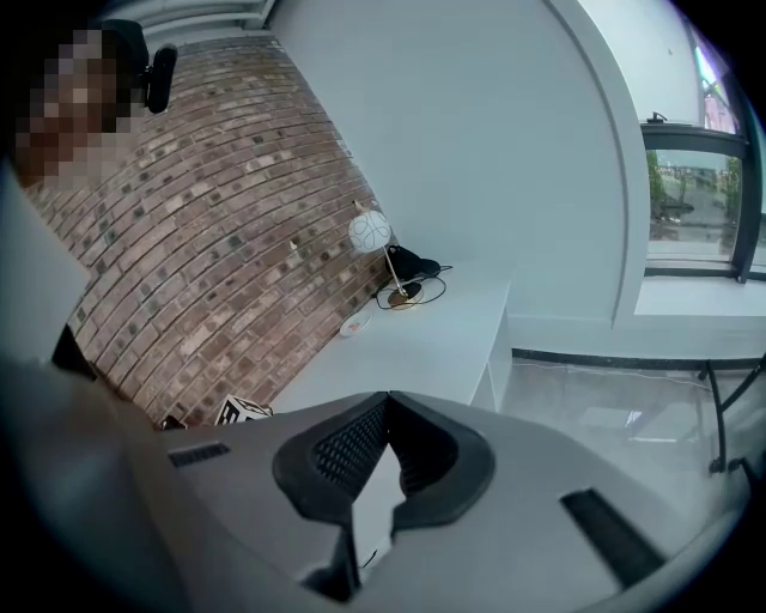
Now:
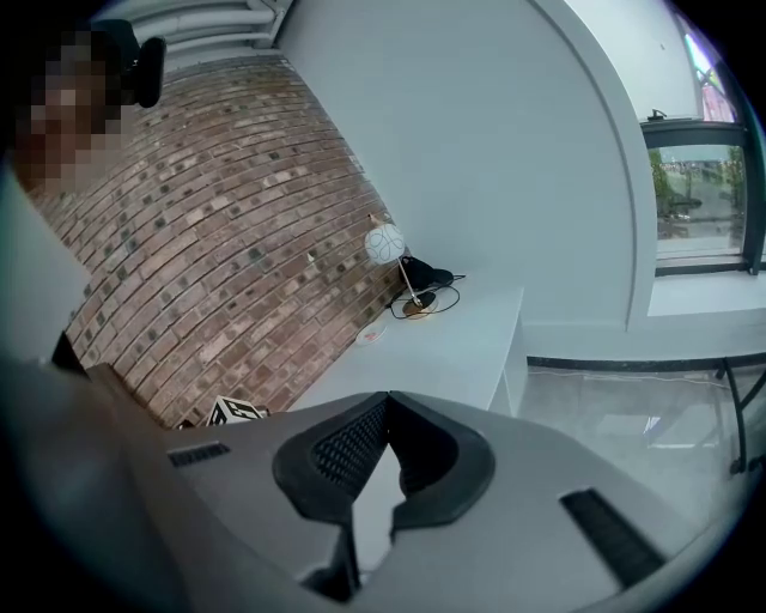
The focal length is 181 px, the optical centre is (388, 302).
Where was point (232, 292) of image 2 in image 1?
[212, 282]
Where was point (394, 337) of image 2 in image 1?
[378, 327]
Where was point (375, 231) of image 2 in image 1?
[359, 219]
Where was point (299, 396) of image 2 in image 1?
[282, 389]
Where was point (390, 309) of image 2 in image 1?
[376, 299]
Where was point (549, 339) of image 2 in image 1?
[534, 332]
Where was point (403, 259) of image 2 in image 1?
[390, 248]
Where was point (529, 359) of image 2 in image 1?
[514, 351]
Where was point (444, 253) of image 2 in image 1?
[432, 242]
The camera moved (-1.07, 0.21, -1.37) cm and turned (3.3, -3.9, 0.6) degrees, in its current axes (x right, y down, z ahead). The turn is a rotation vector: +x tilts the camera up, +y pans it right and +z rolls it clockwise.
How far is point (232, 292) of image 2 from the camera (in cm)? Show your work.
In image 1: (212, 282)
Lens distortion: too large to triangulate
Depth ~ 50.0 cm
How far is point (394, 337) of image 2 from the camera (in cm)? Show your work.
In image 1: (378, 327)
Lens distortion: small
Without the rotation = (378, 327) rotated by (-3.3, 3.9, -0.6) degrees = (391, 338)
Disparity in x = 391 - 394 = -3 px, too small to triangulate
Depth ~ 66.3 cm
